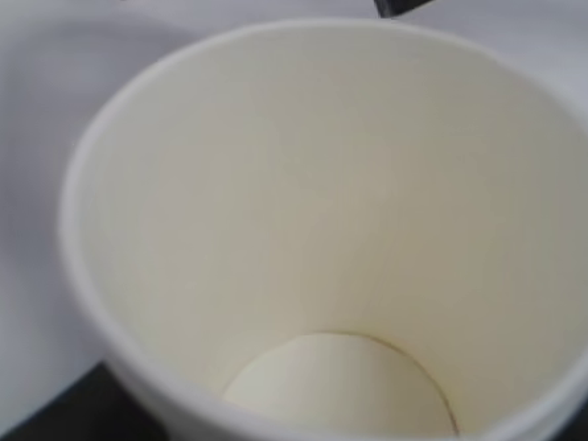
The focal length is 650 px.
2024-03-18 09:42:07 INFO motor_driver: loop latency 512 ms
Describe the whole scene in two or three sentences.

The camera looks down into an empty white or cream cup that fills most of the view, with its round bottom visible. Behind it is a blurry, pale grey surface. Dark shapes show at the top edge and in the lower corners.

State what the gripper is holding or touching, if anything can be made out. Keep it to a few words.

Unclear, possibly the white cup

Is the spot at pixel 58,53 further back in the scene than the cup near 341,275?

Yep

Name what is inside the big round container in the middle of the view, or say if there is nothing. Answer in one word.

Nothing

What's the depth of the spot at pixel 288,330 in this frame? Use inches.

The camera is 6.2 in from the spot at pixel 288,330.

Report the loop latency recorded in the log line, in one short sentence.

The loop latency is 512 ms.

